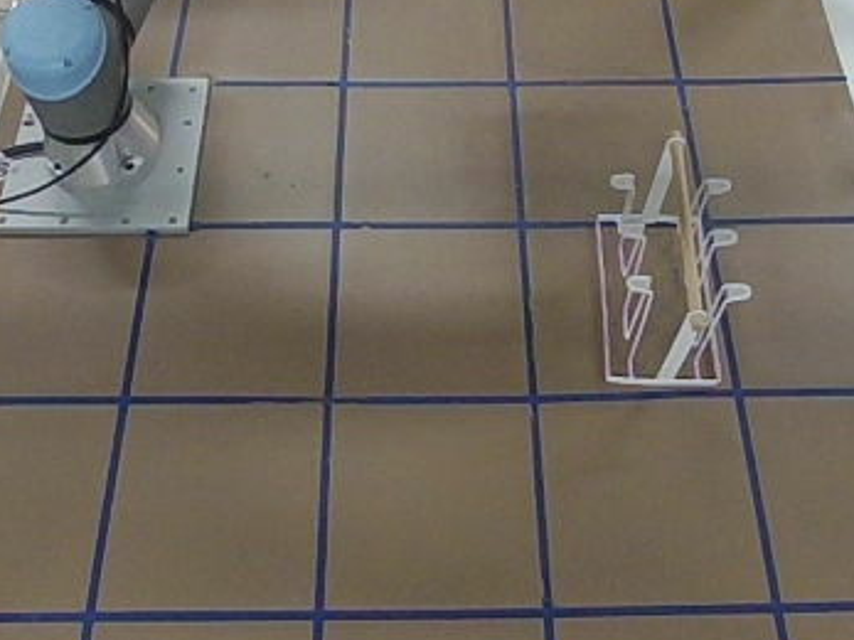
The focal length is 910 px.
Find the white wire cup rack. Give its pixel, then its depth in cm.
(660, 311), 111.7 cm
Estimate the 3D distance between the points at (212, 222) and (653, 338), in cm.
57.9
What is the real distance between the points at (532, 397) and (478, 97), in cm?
45.8
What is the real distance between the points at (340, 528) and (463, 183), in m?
0.48
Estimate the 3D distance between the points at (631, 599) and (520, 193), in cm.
52.3
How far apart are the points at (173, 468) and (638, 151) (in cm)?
72.4
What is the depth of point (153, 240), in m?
1.18
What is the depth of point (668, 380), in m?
1.06
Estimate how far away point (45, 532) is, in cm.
99.0
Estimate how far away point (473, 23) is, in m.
1.36
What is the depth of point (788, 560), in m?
0.97
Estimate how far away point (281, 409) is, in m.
1.06
